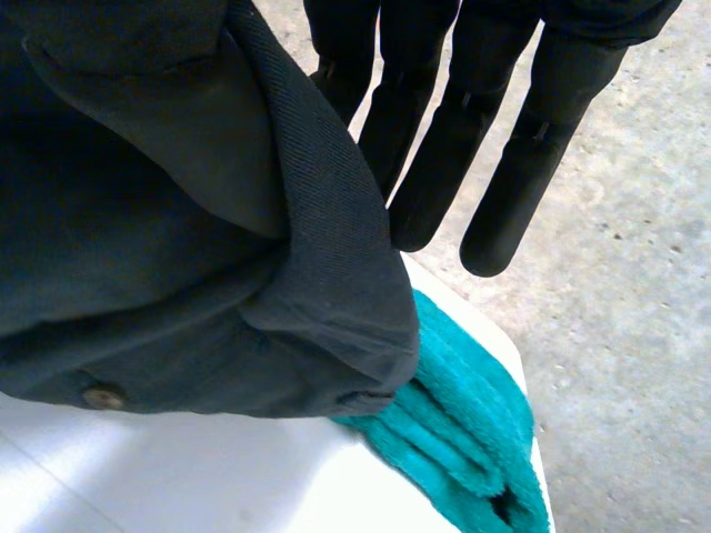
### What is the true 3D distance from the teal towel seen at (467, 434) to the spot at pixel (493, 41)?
Around 23.3 cm, point to point.

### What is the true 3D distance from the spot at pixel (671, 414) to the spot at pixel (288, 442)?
Around 65.9 cm, point to point.

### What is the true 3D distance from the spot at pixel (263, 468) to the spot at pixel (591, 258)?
Around 55.1 cm, point to point.

